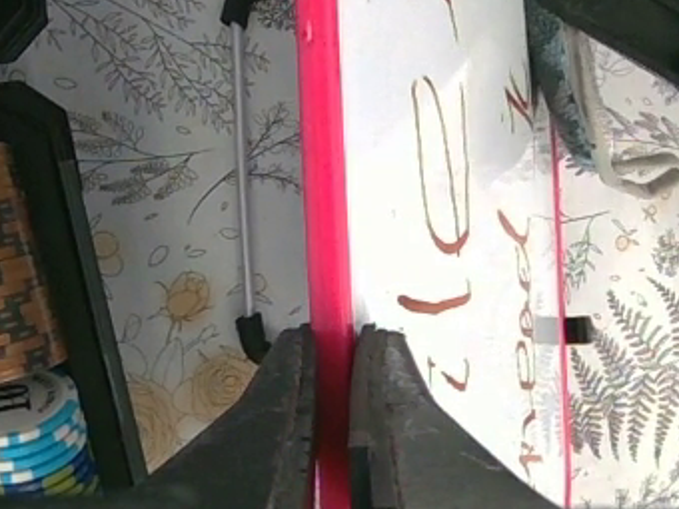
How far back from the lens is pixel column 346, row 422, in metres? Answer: 0.104 m
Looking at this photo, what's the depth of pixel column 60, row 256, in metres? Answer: 0.267 m
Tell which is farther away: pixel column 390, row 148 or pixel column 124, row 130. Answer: pixel column 124, row 130
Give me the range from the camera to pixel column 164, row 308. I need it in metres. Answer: 0.336 m
